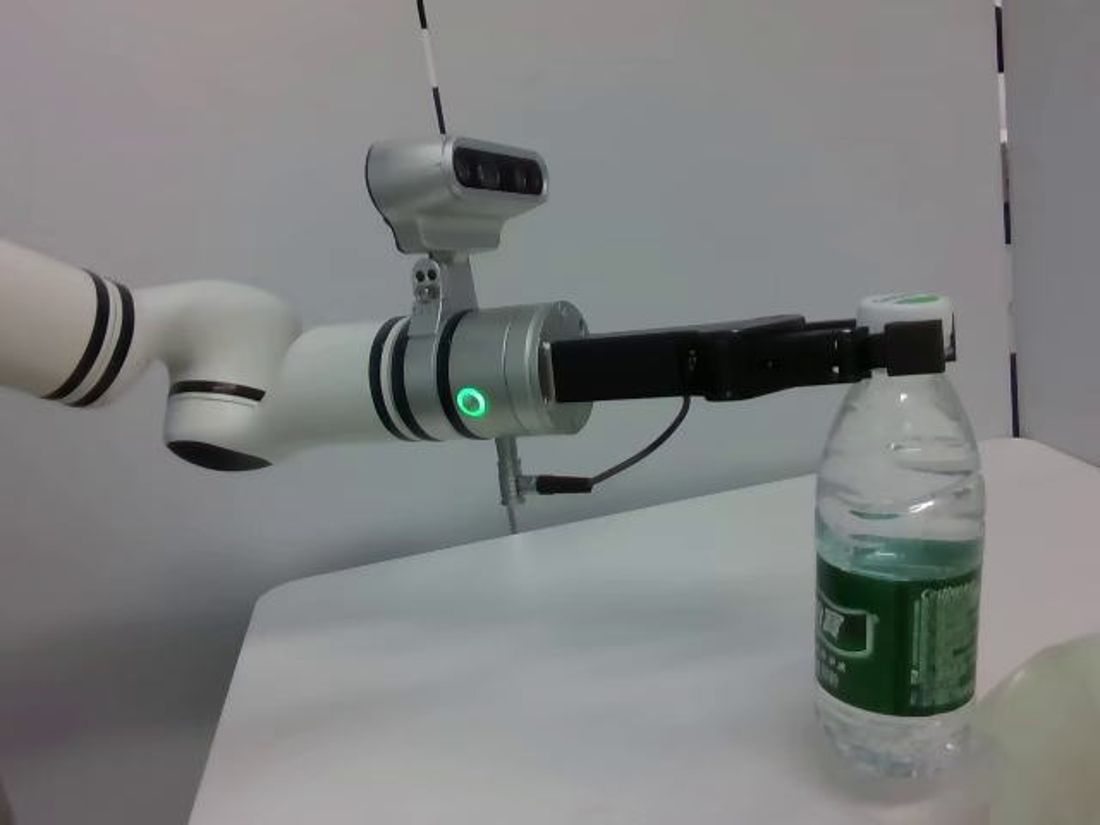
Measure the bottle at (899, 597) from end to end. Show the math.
Real span ≈ 16.2 cm
Opposite edges: (899, 377), (899, 777)
Span in pixels = 777 − 377 = 400 px
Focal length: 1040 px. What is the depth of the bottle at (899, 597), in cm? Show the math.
Distance from the camera = focal length × real span ÷ span in pixels = 1040 × 16.2 ÷ 400 = 42.1 cm
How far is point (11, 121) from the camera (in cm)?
67.8
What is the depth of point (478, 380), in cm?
44.9
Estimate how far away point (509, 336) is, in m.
0.448
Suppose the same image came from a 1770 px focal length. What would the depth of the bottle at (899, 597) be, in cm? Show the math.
Distance from the camera = focal length × real span ÷ span in pixels = 1770 × 16.2 ÷ 400 = 71.7 cm
